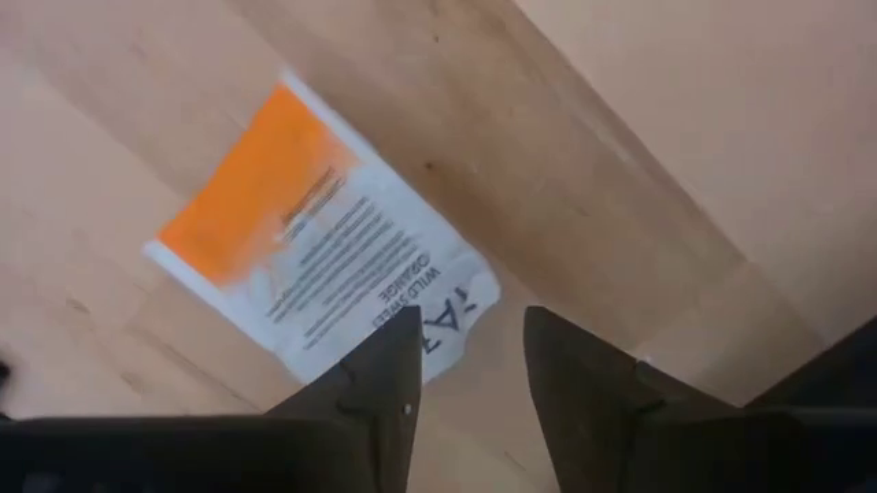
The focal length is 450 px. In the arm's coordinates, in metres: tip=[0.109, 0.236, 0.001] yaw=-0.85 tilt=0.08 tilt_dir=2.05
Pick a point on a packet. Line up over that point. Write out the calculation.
Packet: pixel (318, 232)
Going straight down, the gripper lands at: (478, 307)
Offset right in the image: about -0.042 m
Offset up in the image: about 0.019 m
Image right, in the arm's axes = (cos(yaw), sin(yaw)) = (cos(-0.85), sin(-0.85)) = (0.660, -0.751)
Image up, in the arm's axes = (-sin(yaw), cos(yaw)) = (0.751, 0.660)
Move = offset right * image right + offset up * image up = -0.042 * (0.660, -0.751) + 0.019 * (0.751, 0.660) = (-0.013, 0.044) m
New position = tip + move = (0.109, 0.236) + (-0.013, 0.044) = (0.096, 0.280) m
Distance to move = sqrt((-0.013)^2 + 0.044^2) = 0.046 m
Already lined up (within 0.02 m)? 0.046 >= 0.02, so no
